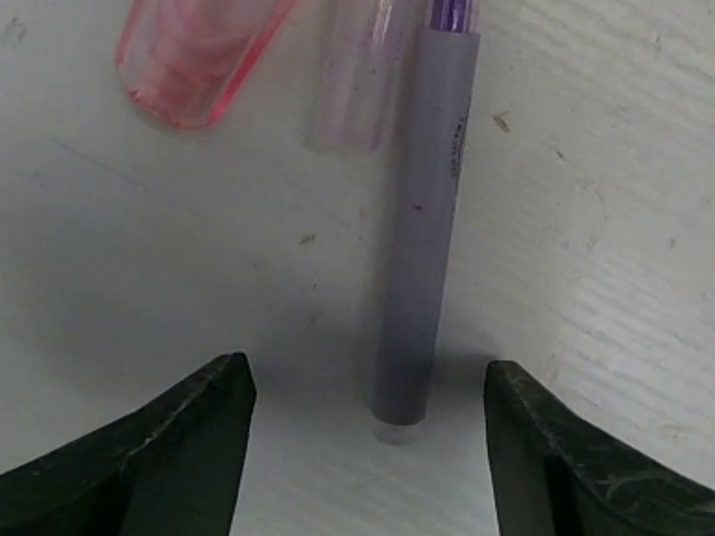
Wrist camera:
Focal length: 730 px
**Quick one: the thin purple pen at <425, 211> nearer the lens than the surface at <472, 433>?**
Yes.

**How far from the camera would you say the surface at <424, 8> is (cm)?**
About 12.3 cm.

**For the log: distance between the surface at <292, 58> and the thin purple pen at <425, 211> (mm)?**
About 36 mm.

